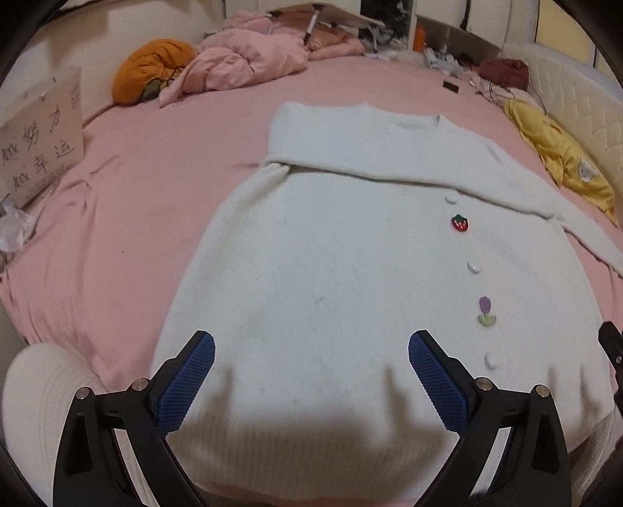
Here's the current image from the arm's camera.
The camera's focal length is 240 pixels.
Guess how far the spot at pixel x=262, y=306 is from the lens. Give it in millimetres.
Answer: 170 millimetres
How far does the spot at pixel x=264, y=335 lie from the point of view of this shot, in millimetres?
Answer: 158 millimetres
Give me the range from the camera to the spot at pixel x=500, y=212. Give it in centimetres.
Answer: 23.8 centimetres
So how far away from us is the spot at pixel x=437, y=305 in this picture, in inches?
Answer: 6.7 inches
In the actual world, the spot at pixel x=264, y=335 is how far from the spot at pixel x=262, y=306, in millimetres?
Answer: 22 millimetres
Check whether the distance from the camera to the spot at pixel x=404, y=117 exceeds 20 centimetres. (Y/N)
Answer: Y
